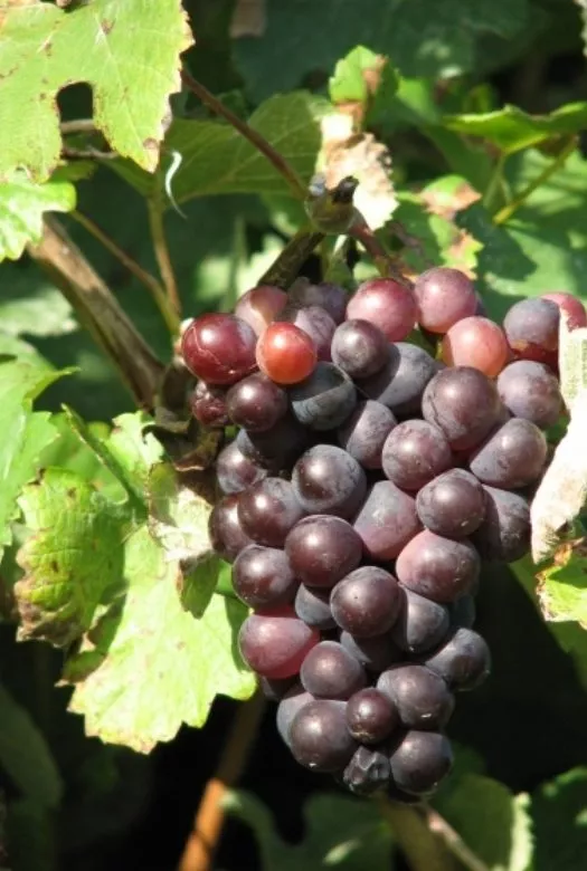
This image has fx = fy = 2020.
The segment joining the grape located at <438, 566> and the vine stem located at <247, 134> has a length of 12.1 centimetres.
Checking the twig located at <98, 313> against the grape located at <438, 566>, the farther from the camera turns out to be the twig.
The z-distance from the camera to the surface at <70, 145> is 45.2 centimetres.
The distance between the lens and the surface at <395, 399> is 37.5 centimetres.
